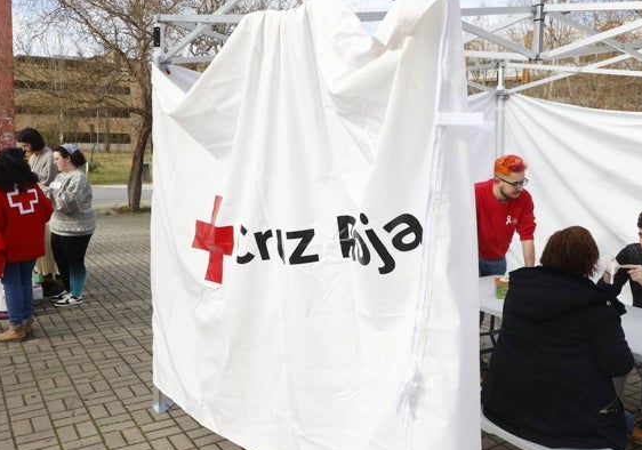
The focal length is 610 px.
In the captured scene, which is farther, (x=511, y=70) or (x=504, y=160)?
(x=511, y=70)

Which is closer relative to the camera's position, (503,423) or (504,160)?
(503,423)

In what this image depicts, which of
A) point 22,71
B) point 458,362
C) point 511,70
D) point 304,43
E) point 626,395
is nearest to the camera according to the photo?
point 458,362

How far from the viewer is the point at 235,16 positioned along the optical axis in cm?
323

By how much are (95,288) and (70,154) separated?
6.74 feet

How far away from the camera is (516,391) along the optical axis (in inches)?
106

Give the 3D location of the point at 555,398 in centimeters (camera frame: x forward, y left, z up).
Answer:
(256, -98, -72)

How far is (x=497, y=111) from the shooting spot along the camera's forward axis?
675 centimetres

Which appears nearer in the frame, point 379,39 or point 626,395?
point 379,39

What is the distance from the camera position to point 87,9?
13.0 meters

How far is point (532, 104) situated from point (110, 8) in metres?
10.0

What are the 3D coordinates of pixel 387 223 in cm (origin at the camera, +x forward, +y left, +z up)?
(213, -23, 1)

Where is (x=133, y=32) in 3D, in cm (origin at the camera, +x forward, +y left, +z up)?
(1331, 420, 430)

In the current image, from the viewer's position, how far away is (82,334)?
5.49 meters

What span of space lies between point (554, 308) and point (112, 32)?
43.0 feet

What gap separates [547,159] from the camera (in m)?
6.52

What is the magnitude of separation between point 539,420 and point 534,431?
53 millimetres

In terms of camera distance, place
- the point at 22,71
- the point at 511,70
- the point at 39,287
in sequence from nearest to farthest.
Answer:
the point at 39,287, the point at 511,70, the point at 22,71

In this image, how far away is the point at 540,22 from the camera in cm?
432

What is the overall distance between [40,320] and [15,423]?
2.29 metres

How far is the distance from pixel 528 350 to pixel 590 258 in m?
0.47

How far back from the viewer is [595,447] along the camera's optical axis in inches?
99.6

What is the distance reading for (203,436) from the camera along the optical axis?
3.58 metres
